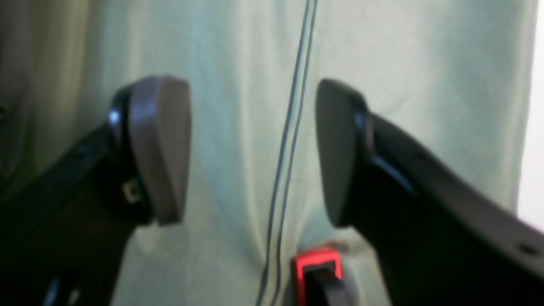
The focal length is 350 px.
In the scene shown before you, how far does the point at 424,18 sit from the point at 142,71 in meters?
0.20

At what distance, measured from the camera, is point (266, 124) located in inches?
8.23

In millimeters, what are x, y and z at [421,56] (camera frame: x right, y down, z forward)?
(104, -68, 245)

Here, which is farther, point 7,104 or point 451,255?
point 7,104

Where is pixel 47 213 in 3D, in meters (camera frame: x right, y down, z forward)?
(-0.041, 0.011, 0.062)

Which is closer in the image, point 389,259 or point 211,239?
point 389,259

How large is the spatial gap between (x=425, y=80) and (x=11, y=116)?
0.25 meters

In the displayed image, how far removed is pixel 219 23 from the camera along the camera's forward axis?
7.86 inches

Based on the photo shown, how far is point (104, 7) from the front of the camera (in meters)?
0.18

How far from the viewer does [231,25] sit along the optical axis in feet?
0.66

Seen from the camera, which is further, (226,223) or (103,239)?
(226,223)

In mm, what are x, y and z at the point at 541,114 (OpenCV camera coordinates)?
(212, -31, 284)

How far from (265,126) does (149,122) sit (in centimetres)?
13.0

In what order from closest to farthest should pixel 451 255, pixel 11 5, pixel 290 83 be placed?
pixel 451 255
pixel 11 5
pixel 290 83

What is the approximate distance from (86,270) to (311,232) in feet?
0.53

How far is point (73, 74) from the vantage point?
175mm

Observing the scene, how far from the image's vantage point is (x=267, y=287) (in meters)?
0.21

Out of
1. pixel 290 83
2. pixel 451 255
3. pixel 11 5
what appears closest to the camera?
pixel 451 255

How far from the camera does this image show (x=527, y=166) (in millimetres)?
279

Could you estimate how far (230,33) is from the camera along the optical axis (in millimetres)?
202

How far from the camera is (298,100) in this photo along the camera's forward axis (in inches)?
8.47

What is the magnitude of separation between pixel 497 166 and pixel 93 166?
27.4 centimetres
